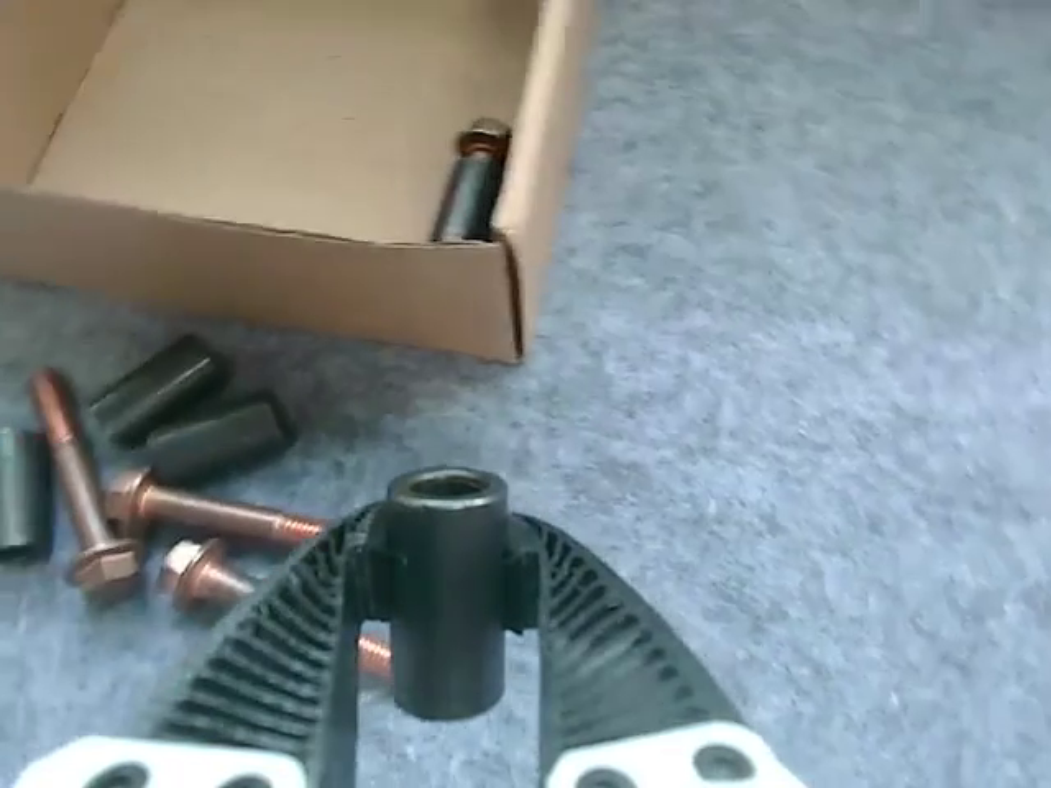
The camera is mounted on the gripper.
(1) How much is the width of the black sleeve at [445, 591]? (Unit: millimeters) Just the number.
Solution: 21
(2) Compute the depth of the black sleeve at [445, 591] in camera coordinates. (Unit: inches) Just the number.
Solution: 4.4
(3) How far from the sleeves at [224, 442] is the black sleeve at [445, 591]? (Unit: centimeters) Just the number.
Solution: 12.0
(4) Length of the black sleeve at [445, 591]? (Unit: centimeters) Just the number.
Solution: 4.0
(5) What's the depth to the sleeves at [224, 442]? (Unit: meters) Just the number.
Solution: 0.206
